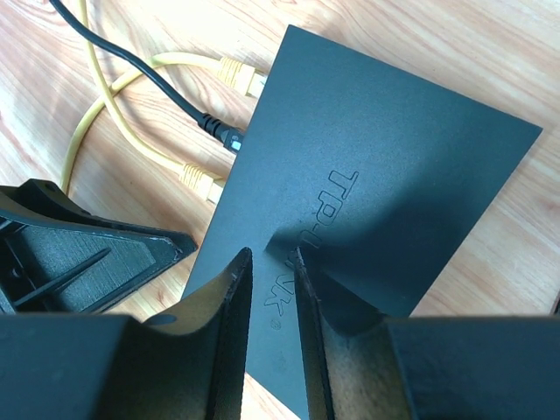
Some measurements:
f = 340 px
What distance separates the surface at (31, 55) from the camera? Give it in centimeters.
around 25.6 cm
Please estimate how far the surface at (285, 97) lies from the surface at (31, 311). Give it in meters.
around 0.163 m
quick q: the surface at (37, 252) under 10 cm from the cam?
no
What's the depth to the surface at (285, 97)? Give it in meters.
around 0.139 m
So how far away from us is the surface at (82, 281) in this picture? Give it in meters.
around 0.176 m
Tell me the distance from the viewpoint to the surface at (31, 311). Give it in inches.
around 6.6 in
